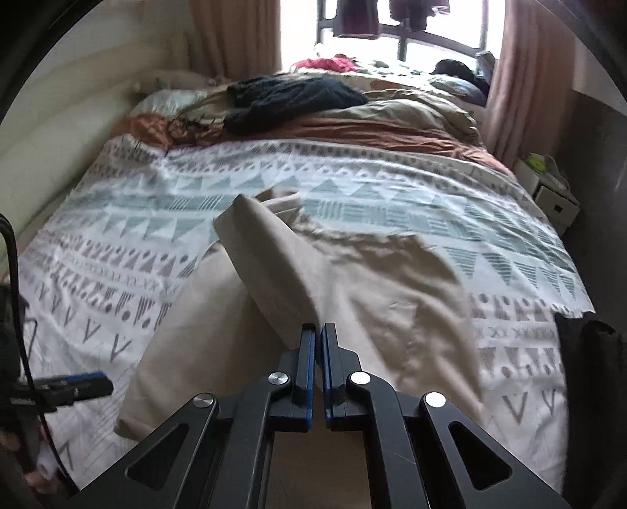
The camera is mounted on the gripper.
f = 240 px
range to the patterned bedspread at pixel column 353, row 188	48 centimetres
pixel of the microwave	no microwave visible
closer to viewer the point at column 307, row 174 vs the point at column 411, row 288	the point at column 411, row 288
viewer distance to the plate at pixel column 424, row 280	not in the image
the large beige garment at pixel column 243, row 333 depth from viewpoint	20 centimetres
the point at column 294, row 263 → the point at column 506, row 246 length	45 centimetres
